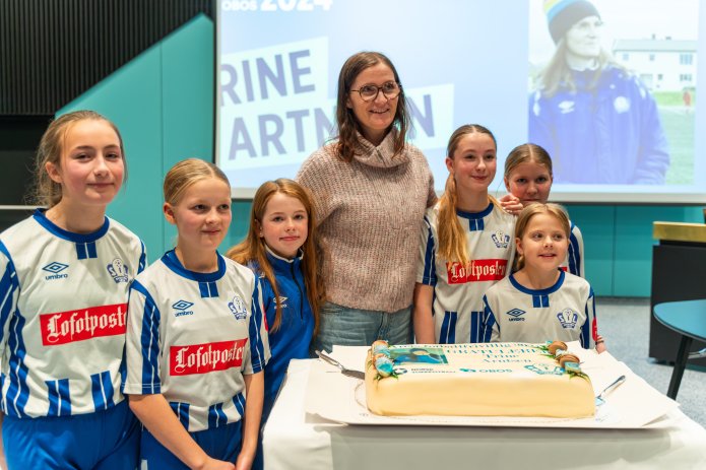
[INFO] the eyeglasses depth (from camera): 3.0 metres
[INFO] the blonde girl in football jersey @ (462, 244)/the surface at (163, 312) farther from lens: the blonde girl in football jersey @ (462, 244)
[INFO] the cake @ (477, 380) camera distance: 2.2 metres
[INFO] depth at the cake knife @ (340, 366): 2.4 metres
